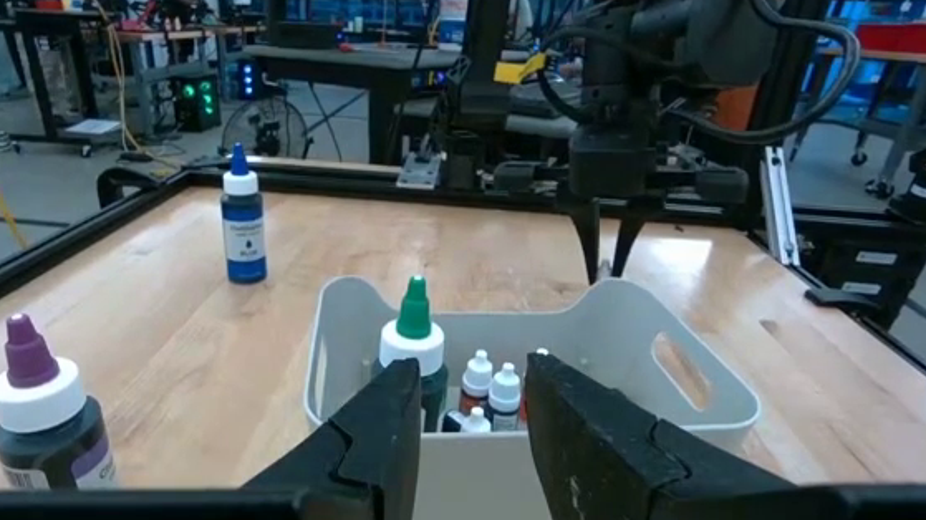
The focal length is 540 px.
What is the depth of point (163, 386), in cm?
33.2
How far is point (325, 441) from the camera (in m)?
0.069
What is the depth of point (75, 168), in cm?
334.7
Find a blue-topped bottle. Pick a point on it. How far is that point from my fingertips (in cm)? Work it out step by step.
Where the fingertips would meet: pixel (468, 368), depth ≈ 11.0 cm
Blue-topped bottle: pixel (244, 221), depth ≈ 43.7 cm
Forward = object depth − fingertip depth = 43.7 − 11.0 = 32.7 cm
Right of the fingertips ≈ -15.2 cm
Down from the fingertips ≈ -6.3 cm
Distance = √(forward² + right² + down²) = √(32.7² + (-15.2)² + (-6.3)²) = 36.6 cm
